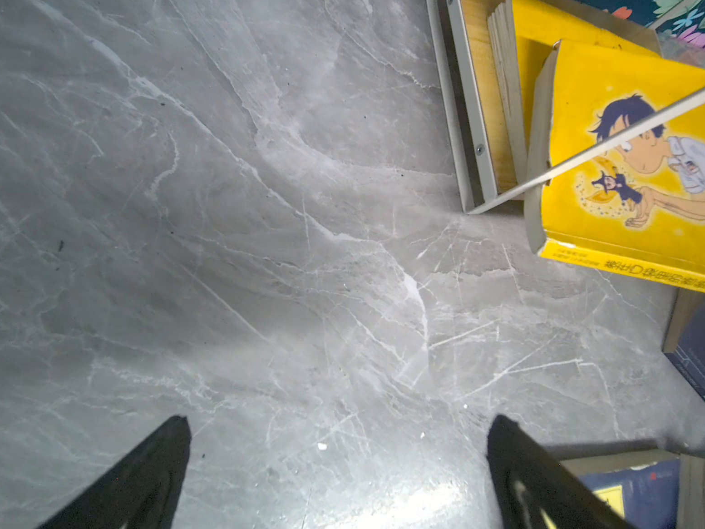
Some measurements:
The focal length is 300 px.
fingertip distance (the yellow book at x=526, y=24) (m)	0.295
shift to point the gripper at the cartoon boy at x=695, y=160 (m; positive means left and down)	[-0.255, -0.050]
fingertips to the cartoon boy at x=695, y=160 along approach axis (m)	0.158
